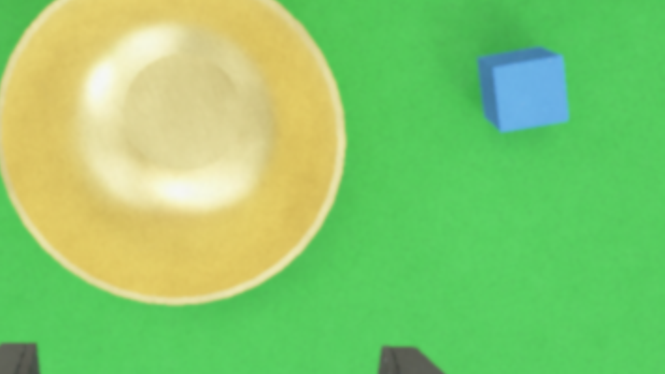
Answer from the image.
**Question:** In this image, how far are the gripper's fingertips from the cube?
**Answer:** 26.9 cm

**Question:** Determine whether the spot at pixel (x=299, y=171) is within 10 cm of the end-effector fingertips. Reply YES or NO.
**Answer:** NO

**Question:** how far till the fingertips are even with the bowl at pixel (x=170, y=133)
**Answer:** 25.4 cm

**Question:** aim check on the bowl, tolerance 3.2 cm
Reply YES or NO.
**Answer:** NO

